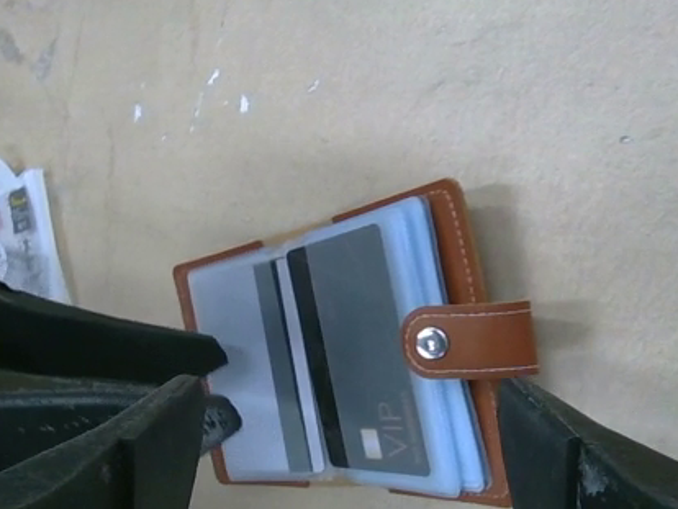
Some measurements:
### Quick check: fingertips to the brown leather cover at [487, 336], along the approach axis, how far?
2.9 cm

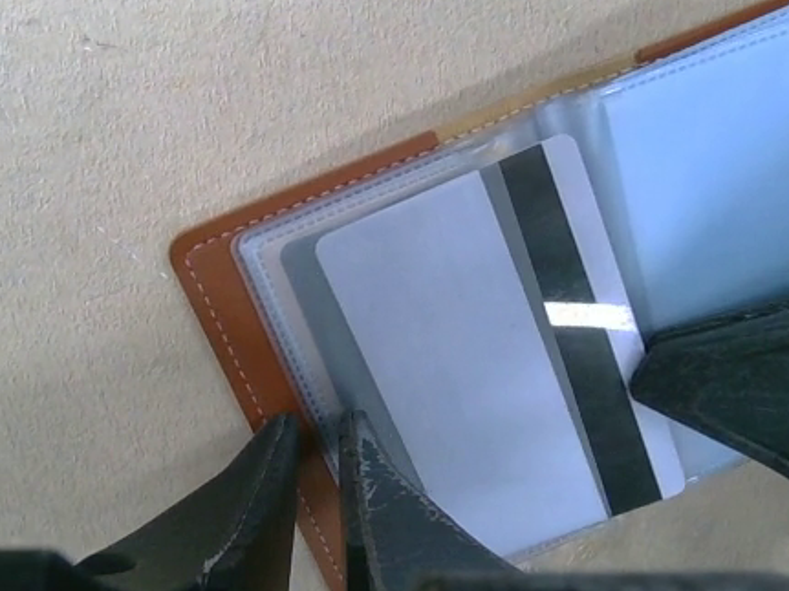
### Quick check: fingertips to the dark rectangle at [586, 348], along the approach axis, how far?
1.2 cm

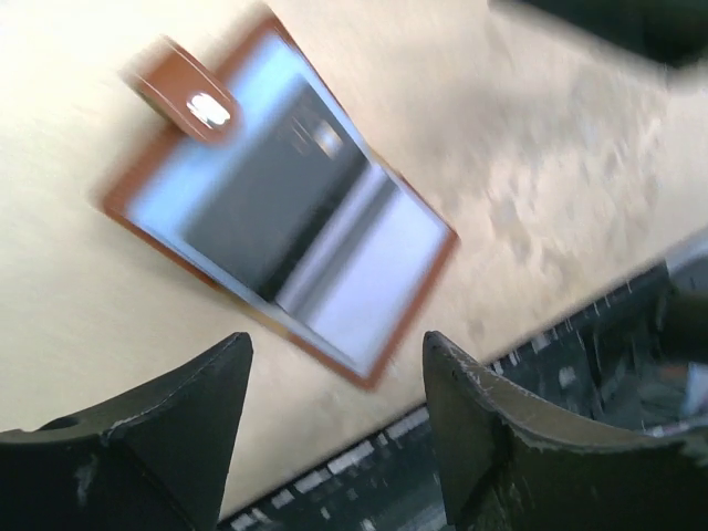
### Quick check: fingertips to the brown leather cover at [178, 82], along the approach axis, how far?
6.2 cm

